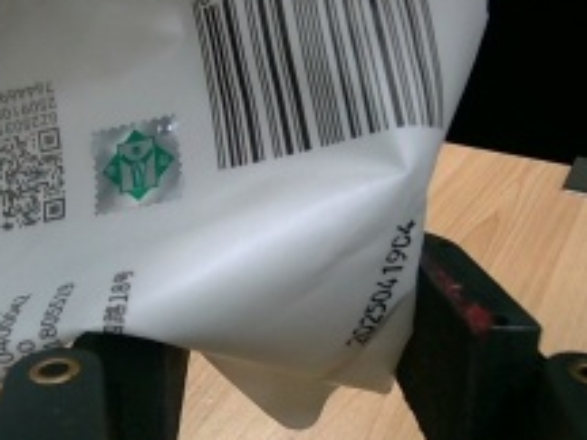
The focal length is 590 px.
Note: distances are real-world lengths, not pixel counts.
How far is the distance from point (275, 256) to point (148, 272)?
0.015m

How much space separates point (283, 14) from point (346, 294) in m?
0.036

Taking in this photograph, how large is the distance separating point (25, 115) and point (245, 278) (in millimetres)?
38

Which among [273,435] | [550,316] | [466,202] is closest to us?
[273,435]

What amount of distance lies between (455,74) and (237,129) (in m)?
0.028

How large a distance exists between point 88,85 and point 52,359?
0.036m

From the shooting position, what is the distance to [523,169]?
39.4 centimetres

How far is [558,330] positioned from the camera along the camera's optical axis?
10.53 inches

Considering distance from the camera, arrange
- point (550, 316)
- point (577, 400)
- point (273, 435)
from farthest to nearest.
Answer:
point (550, 316), point (273, 435), point (577, 400)

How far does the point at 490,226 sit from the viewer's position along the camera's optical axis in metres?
0.338

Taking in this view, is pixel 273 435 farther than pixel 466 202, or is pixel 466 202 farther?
pixel 466 202

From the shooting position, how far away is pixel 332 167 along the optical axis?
0.245 ft

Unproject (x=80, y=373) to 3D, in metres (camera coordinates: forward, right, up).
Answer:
(0.061, -0.023, -0.017)

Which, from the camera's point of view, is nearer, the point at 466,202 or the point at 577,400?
the point at 577,400

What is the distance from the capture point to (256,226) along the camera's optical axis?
0.070 metres

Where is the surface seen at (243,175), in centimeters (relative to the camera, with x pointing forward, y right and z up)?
(7.6, -0.7, 0.6)

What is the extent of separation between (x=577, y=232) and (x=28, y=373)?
0.326 metres

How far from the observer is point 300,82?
75 mm

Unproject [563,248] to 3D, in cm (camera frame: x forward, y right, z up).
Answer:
(32.0, 13.9, -1.5)

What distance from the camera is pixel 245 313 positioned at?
2.74 inches

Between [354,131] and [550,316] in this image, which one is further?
[550,316]

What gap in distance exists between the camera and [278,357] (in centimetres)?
7.7

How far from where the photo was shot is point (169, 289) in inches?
2.62
